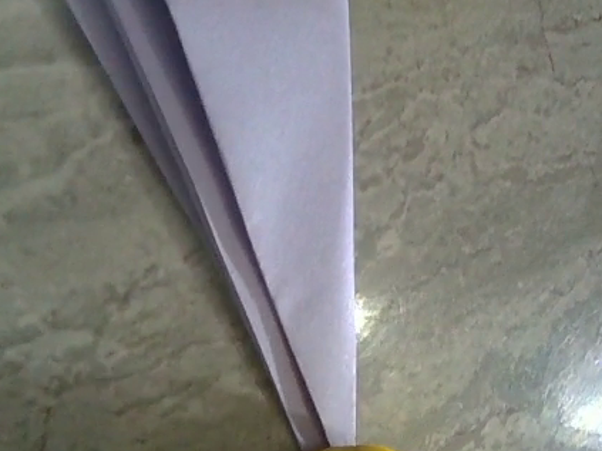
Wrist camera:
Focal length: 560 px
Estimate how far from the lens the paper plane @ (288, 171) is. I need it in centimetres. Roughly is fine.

8 centimetres

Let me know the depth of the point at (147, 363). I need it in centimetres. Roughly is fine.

7 centimetres

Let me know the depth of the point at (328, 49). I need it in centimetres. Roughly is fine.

8 centimetres

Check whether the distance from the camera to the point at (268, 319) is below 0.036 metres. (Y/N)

N

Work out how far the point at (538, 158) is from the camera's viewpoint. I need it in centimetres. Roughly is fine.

11 centimetres

